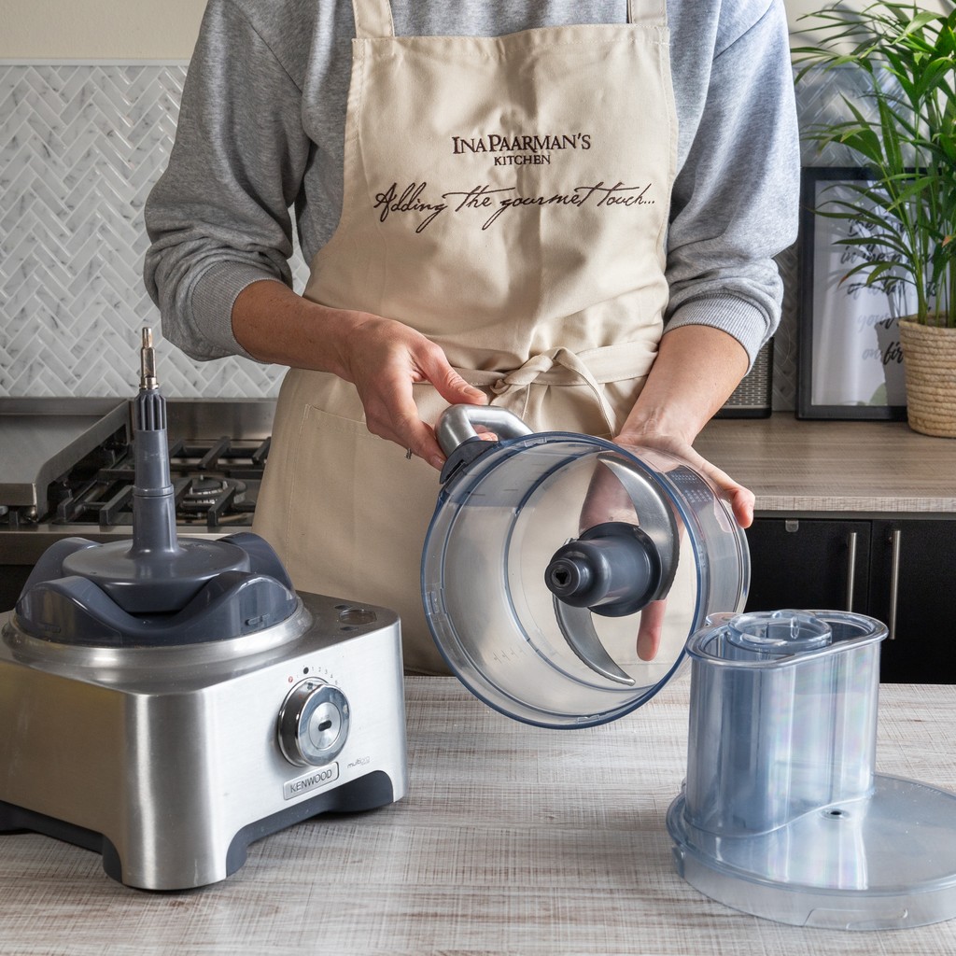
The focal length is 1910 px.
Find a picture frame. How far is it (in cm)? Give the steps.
Location: (842, 316)
Edge pixels: (818, 166), (860, 419)
Apparent size = √((860 − 818)² + (419 − 166)²) = 256 px
True size ≈ 32.5 cm
Depth = focal length × true size ÷ apparent size = 1910 × 32.5 ÷ 256 = 242.5 cm
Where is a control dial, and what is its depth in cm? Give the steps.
Location: (313, 724)
Edge pixels: (304, 766), (321, 681)
Apparent size = √((321 − 304)² + (766 − 681)²) = 87 px
True size ≈ 5.0 cm
Depth = focal length × true size ÷ apparent size = 1910 × 5.0 ÷ 87 = 109.8 cm
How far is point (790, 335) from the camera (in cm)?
251.2
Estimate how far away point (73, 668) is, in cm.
107.8
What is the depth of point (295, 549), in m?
1.563
